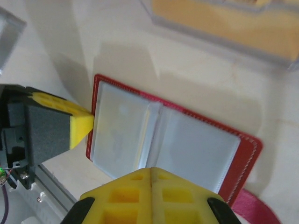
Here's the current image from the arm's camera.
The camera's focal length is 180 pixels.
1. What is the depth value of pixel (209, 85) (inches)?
About 5.1 in.
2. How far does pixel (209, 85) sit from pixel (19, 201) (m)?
approx 0.441 m
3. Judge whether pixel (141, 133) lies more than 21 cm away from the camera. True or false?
false
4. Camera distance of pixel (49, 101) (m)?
Somewhere near 0.170 m.
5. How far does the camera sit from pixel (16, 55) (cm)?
Estimated at 27.5 cm.
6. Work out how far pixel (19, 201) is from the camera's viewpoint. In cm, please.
The depth is 37.2 cm.
